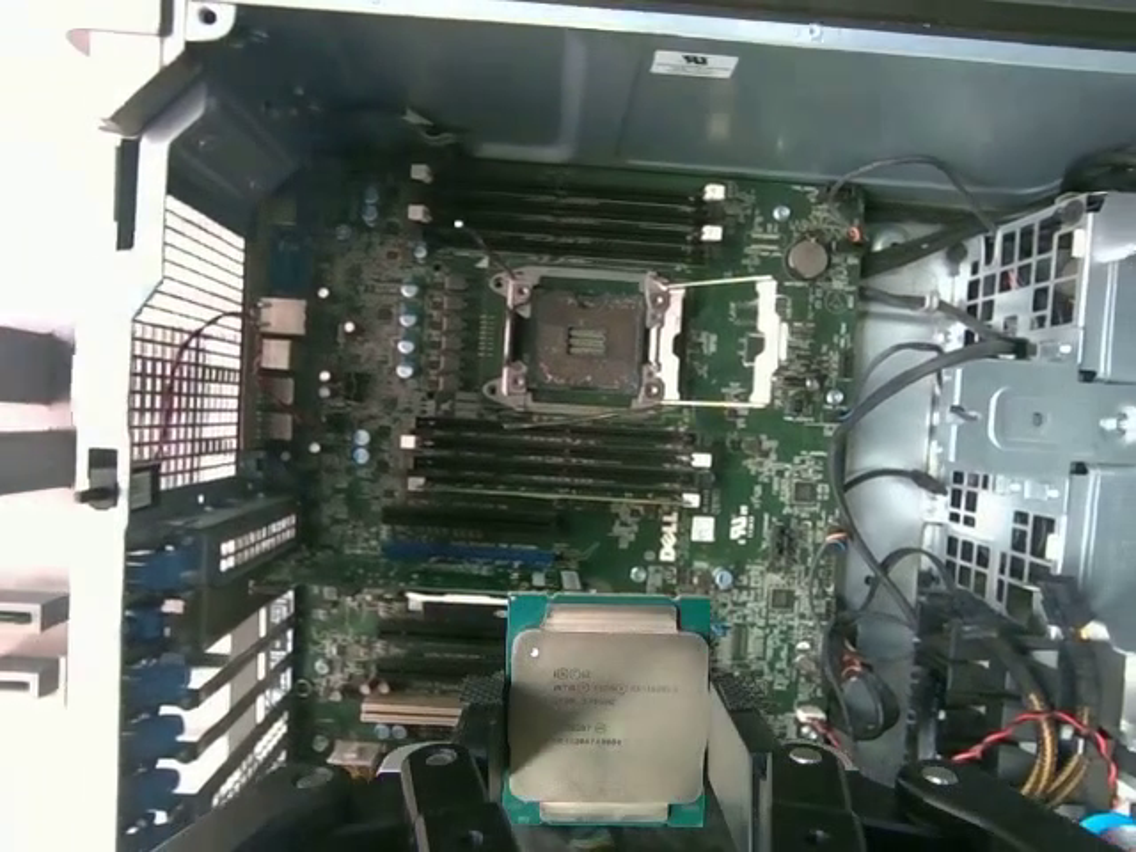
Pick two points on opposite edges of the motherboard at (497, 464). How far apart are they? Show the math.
Real size ≈ 28.5 cm
Endpoints: (286, 464), (824, 464)
Size in pixels = 824 - 286 = 538 px
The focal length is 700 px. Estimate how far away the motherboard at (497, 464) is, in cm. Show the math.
Distance from the camera = focal length * real size / size in pixels = 700 * 28.5 / 538 = 37.1 cm
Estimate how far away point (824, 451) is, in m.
0.38
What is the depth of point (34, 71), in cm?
37.5
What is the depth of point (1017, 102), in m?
0.27
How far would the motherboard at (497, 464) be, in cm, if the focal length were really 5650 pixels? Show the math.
Distance from the camera = focal length * real size / size in pixels = 5650 * 28.5 / 538 = 299.3 cm
